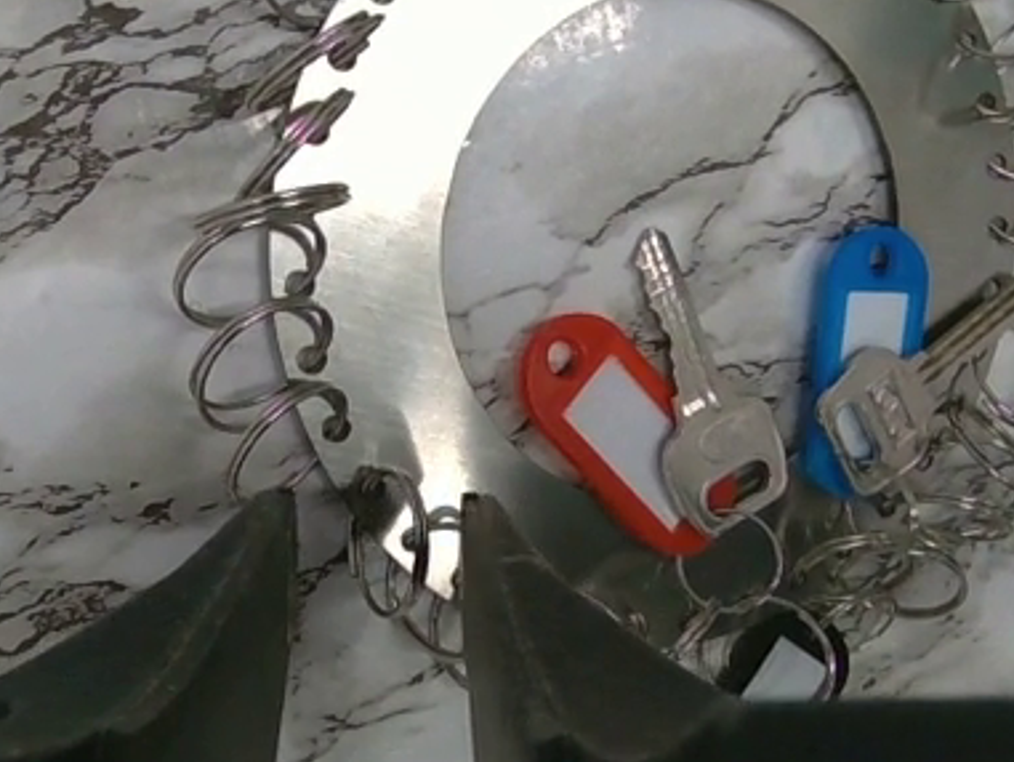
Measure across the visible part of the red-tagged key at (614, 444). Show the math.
Real size ≈ 2.2 cm
Opposite edges: (580, 474), (673, 394)
Size in the image = √((673 − 580)² + (474 − 394)²) = 123 px
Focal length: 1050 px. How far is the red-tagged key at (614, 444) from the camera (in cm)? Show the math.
Distance = focal length × real size / size in the image = 1050 × 2.2 / 123 = 18.8 cm
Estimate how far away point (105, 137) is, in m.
0.147
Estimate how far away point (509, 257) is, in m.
0.168
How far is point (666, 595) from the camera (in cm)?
18.6
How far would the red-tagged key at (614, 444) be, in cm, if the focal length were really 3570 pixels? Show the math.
Distance = focal length × real size / size in the image = 3570 × 2.2 / 123 = 63.9 cm
